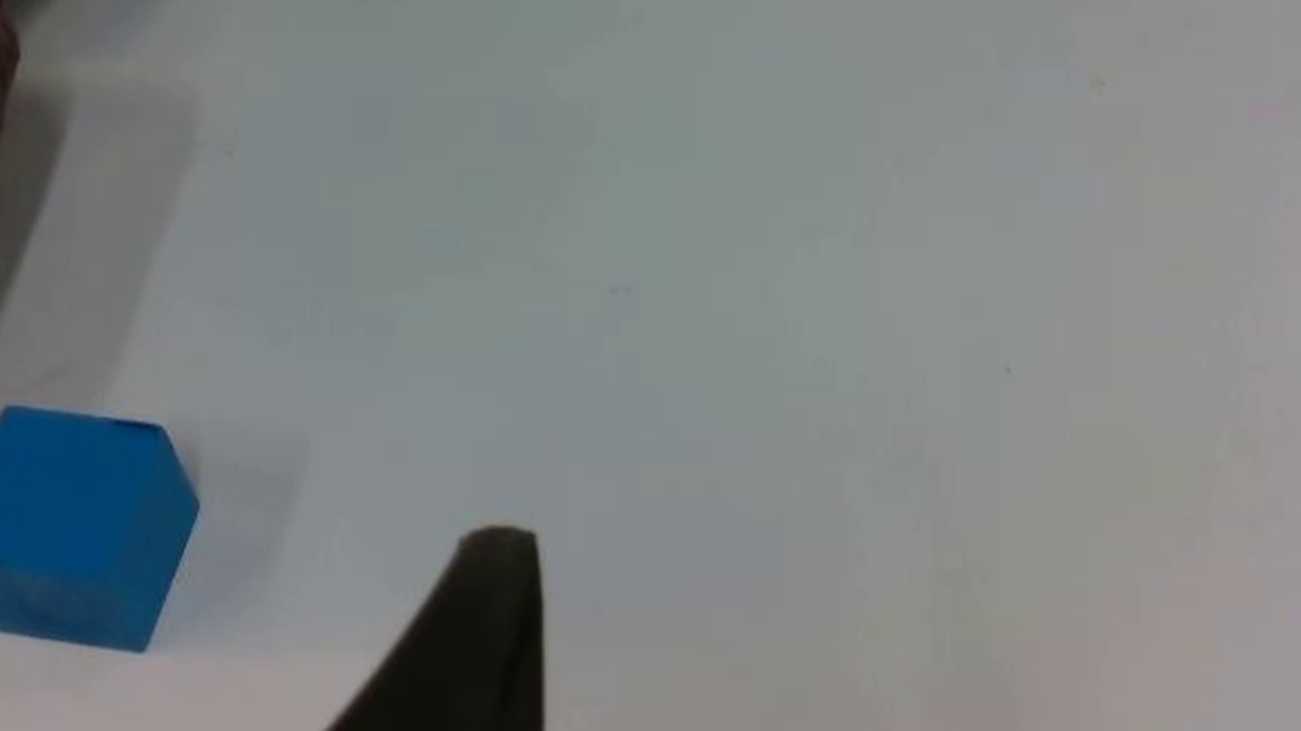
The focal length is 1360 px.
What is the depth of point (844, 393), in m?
0.459
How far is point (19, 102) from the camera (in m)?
0.557
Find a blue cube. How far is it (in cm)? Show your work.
Pixel: (61, 541)
Edge pixels: (49, 638), (84, 415)
Apparent size = √((84 − 49)² + (638 − 415)²) = 226 px
Real size ≈ 6.7 cm
Depth = focal length × real size / apparent size = 1360 × 6.7 / 226 = 40.3 cm
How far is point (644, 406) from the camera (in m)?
0.457
